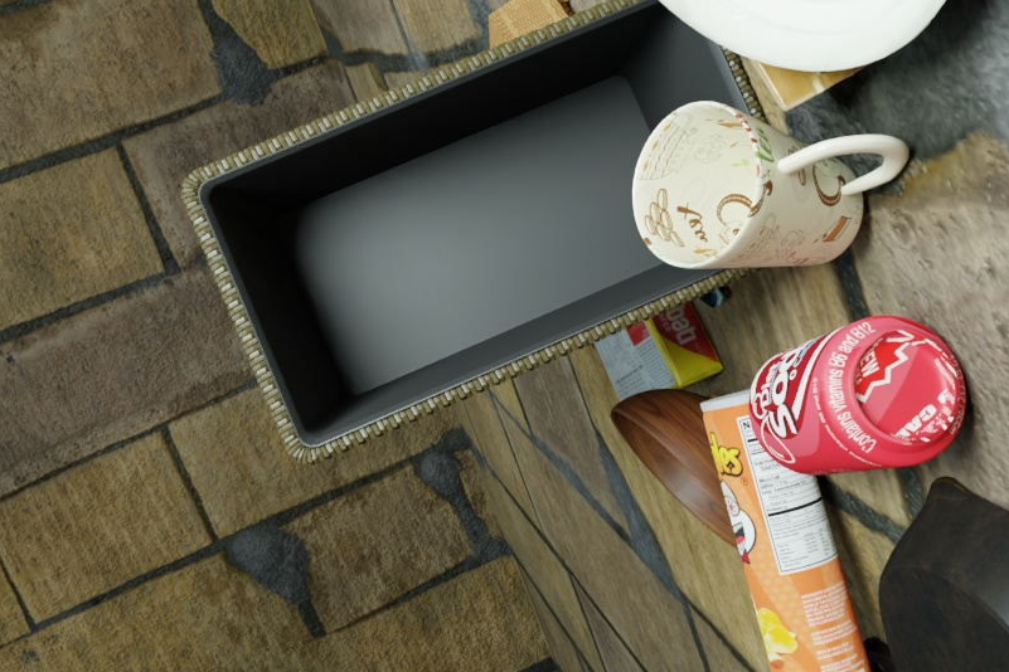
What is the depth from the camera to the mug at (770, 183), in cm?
56.7
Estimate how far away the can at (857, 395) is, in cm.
62.3
